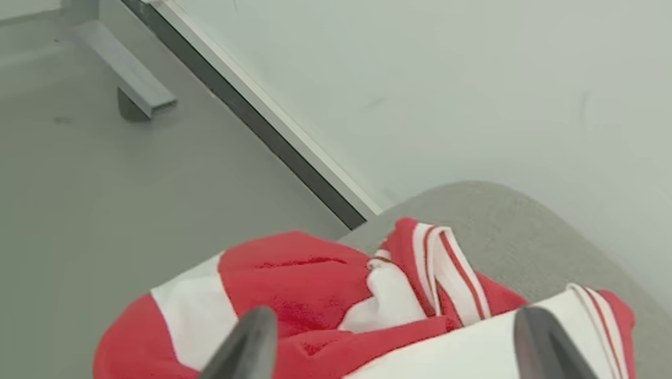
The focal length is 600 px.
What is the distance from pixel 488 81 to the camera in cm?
64.3

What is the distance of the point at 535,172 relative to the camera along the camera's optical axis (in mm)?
641

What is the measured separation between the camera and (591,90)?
1.908 ft

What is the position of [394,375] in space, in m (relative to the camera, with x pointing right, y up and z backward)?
(0.022, -0.071, -0.219)

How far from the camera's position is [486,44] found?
63.4 cm

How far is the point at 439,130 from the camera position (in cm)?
69.6

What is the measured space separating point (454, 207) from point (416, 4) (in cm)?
25.8

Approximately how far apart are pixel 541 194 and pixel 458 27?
194 mm

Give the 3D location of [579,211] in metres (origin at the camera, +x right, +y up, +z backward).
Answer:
(0.259, -0.022, -0.621)

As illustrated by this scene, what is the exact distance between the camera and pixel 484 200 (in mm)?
546

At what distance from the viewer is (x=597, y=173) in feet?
1.967

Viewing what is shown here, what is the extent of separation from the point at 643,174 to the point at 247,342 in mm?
573

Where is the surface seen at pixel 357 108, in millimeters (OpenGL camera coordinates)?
(28, 95, -757)

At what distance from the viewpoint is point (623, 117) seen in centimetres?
57.1

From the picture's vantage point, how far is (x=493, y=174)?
670 mm

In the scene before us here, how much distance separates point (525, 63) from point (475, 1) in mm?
79

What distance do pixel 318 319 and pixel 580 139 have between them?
0.397 meters
